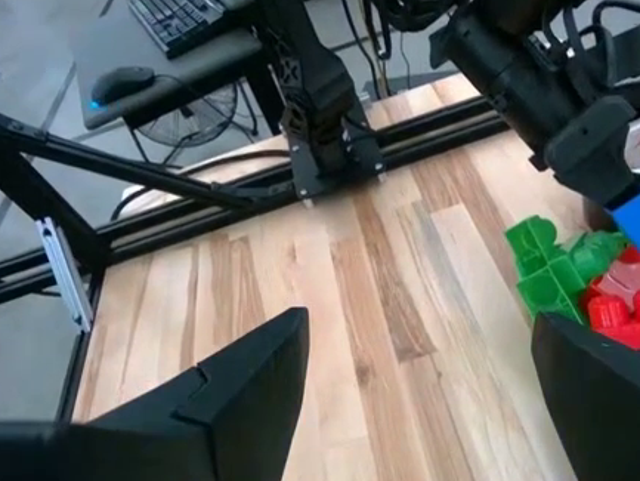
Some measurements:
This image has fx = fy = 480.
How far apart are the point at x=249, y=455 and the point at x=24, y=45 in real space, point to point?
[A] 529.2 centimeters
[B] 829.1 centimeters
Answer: A
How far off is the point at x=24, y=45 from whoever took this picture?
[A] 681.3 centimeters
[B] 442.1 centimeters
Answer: B
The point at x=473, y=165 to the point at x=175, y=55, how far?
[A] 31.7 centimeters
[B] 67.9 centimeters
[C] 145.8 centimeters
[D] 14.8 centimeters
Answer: B
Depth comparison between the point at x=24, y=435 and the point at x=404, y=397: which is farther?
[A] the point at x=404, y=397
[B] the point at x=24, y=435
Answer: A
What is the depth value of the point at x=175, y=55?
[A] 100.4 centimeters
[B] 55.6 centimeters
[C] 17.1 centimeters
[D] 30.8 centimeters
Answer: A
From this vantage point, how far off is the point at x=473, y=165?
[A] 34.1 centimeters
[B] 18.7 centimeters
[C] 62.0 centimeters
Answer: C
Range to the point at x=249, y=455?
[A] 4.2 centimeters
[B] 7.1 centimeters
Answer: B
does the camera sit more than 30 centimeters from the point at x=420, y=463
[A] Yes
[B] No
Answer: A
